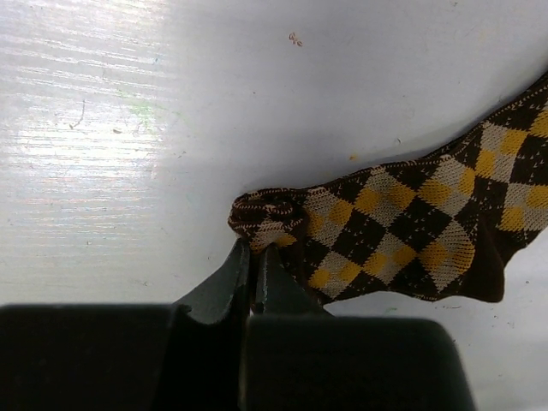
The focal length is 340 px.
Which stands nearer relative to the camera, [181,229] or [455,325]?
[181,229]

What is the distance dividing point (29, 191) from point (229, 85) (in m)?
0.095

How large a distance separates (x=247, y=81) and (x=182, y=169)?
4.6 centimetres

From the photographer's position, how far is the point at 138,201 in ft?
0.486

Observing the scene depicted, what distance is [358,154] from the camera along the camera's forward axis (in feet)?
0.502

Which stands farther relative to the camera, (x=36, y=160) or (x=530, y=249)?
(x=530, y=249)

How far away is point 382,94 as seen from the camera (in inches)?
5.55

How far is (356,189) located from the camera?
0.154 meters

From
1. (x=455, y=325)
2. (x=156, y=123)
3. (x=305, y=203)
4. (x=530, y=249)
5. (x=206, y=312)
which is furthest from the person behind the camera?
(x=455, y=325)

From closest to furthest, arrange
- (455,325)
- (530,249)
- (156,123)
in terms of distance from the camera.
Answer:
(156,123)
(530,249)
(455,325)

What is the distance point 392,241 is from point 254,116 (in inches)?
3.66

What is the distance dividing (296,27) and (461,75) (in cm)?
7.5

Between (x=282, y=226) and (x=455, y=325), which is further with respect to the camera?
(x=455, y=325)

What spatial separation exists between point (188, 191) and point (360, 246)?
3.46 inches

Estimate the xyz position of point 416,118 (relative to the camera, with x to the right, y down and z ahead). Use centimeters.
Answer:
(6.4, -4.0, 14.9)

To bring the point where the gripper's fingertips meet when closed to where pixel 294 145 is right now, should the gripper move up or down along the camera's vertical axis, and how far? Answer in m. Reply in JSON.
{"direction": "up", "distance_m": 0.045}

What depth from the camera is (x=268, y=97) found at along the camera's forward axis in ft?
0.442

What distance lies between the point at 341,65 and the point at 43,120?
0.117 m

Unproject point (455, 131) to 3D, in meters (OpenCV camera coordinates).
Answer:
(0.085, -0.035, 0.154)

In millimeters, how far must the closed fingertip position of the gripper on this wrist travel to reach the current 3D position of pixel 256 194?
24

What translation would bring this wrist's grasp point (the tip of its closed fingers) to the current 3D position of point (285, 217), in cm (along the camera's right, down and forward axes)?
(1.1, -1.4, -0.5)

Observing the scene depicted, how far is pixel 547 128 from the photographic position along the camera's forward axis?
0.152m

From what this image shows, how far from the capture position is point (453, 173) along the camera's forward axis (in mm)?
152

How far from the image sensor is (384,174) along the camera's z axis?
0.151m

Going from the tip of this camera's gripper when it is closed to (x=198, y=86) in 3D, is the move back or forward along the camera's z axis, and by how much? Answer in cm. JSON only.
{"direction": "back", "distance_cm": 2.1}

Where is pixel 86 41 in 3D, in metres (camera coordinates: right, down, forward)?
(-0.065, -0.058, 0.116)

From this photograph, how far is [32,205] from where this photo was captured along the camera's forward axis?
0.467 feet
